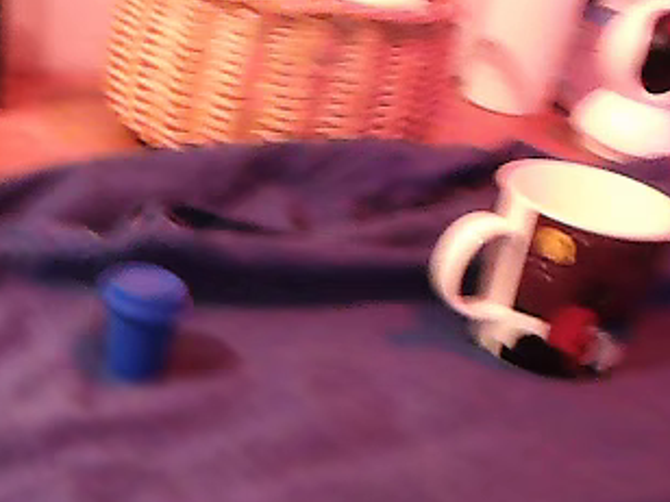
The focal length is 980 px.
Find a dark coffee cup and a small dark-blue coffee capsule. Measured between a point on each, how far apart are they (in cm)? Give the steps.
Dark coffee cup: at (577, 266), depth ≈ 43.5 cm
Small dark-blue coffee capsule: at (142, 320), depth ≈ 39.1 cm
Gap in the image plane ≈ 19.1 cm
Depth gap = 43.5 − 39.1 = 4.4 cm
Total distance = √(gap in the image plane² + depth gap²) = √(19.1² + 4.4²) = 19.6 cm
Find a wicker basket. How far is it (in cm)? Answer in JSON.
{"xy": [279, 29], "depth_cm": 55.3}
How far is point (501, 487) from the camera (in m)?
0.381
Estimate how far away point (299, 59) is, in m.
0.562
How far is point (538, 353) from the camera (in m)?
0.462
